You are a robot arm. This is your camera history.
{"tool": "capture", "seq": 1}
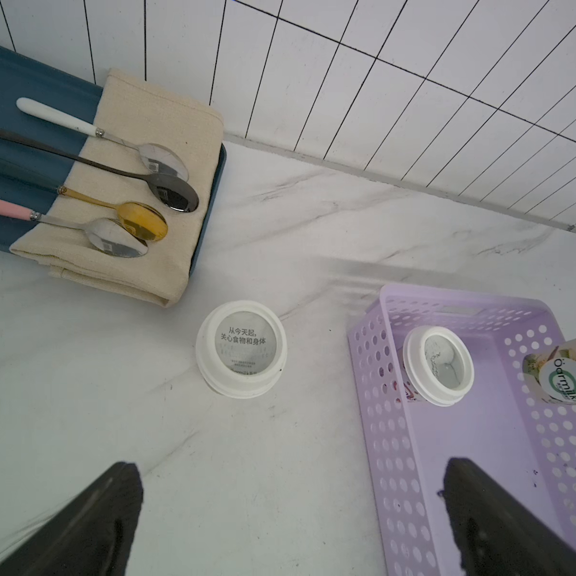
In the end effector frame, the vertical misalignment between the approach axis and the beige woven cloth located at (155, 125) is seventy-eight millimetres up.
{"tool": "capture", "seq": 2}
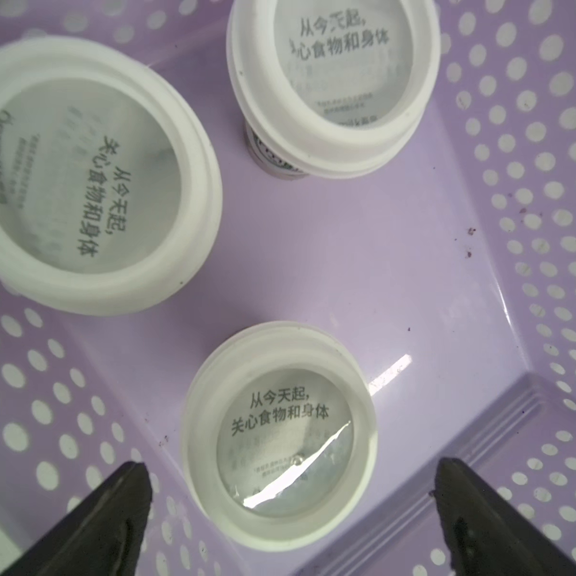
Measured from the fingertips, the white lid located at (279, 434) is thirteen millimetres away.
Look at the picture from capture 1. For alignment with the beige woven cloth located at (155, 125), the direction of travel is left.
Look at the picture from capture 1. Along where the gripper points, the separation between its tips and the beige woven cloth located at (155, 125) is three hundred fifty-one millimetres.
